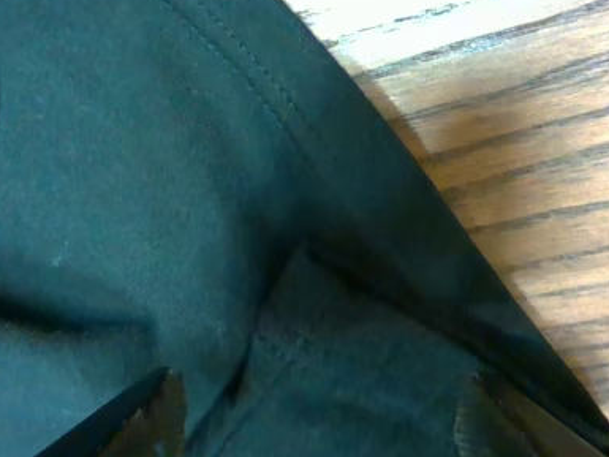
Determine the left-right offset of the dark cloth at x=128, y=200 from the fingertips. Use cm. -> 4.9 centimeters left
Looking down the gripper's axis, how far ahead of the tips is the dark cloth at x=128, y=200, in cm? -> about 4.7 centimeters
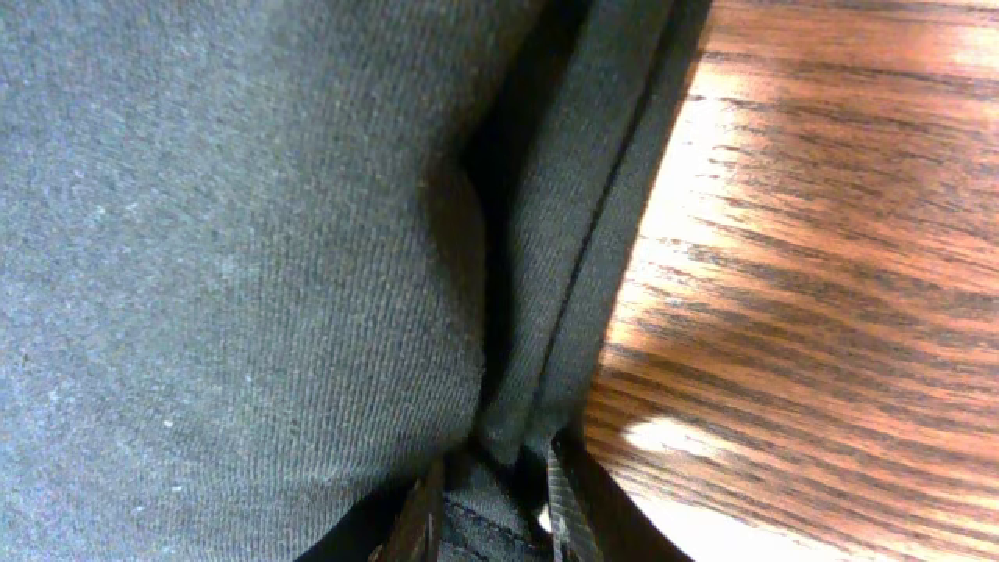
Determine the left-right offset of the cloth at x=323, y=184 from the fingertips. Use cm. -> 2.7 centimeters left
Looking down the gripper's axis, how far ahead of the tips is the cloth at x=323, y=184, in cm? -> about 0.7 centimeters
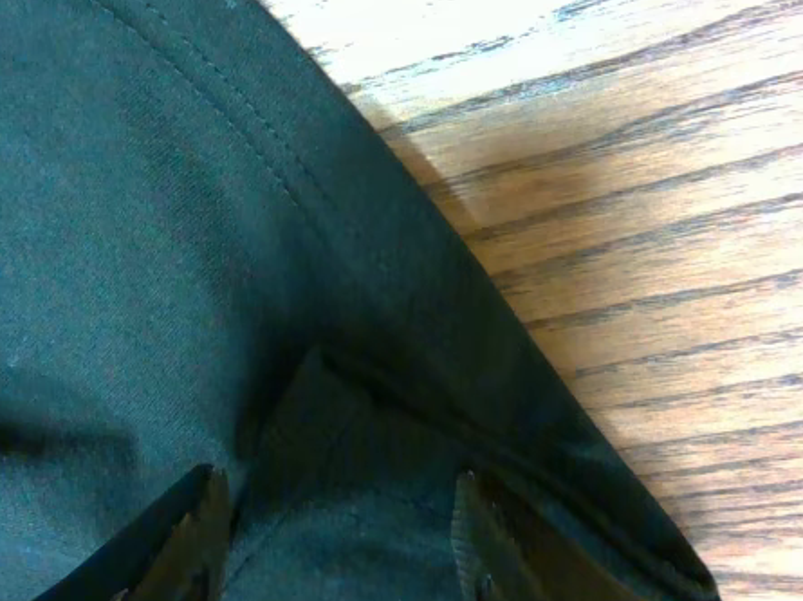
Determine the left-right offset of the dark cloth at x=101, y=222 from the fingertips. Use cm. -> 4.5 centimeters left
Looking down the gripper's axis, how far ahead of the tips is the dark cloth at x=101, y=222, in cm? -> about 3.4 centimeters
